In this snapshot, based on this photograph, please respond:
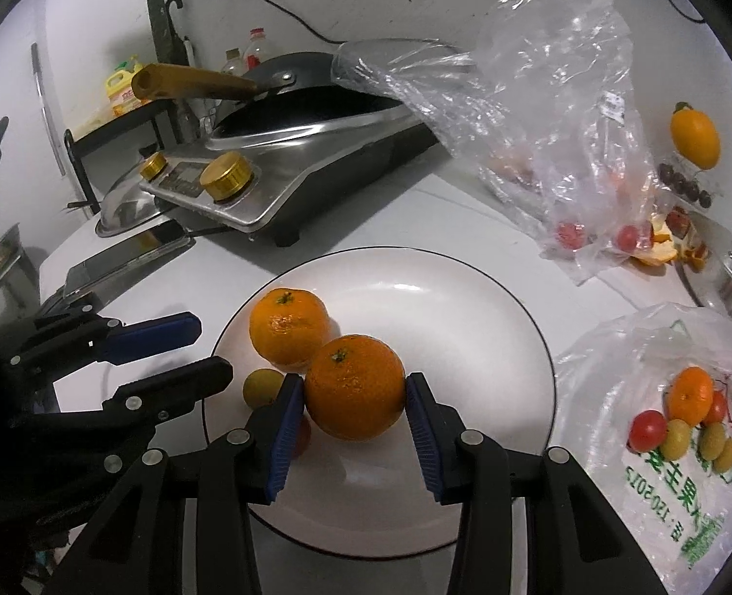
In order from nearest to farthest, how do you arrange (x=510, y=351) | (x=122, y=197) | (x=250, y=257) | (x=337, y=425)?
(x=337, y=425), (x=510, y=351), (x=250, y=257), (x=122, y=197)

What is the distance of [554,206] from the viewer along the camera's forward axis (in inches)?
8.68

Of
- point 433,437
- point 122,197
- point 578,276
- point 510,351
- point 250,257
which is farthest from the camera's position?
point 122,197

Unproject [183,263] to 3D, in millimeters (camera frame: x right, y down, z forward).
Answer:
(-188, -36, 266)

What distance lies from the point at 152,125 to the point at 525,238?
47.40 inches

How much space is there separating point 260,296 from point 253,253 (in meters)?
0.103

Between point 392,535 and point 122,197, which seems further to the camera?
point 122,197

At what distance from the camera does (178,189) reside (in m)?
0.249

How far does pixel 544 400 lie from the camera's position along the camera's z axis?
115 mm

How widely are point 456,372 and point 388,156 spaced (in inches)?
9.81

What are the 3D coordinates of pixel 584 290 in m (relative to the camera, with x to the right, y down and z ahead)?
(0.181, -0.007, 0.200)

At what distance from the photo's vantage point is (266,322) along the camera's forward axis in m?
0.144

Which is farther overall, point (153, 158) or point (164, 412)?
point (153, 158)

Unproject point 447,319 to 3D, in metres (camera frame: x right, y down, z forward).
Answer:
(0.049, 0.013, 0.177)

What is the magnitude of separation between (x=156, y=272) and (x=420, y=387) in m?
0.296

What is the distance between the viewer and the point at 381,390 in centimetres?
10.7

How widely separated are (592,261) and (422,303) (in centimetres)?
17.3

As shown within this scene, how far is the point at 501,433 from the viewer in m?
0.120

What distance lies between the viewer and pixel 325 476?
0.120m

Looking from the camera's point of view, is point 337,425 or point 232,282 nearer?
point 337,425

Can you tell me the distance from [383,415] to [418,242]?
0.586 feet

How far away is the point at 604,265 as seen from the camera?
21.3 cm

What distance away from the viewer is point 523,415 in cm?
11.8
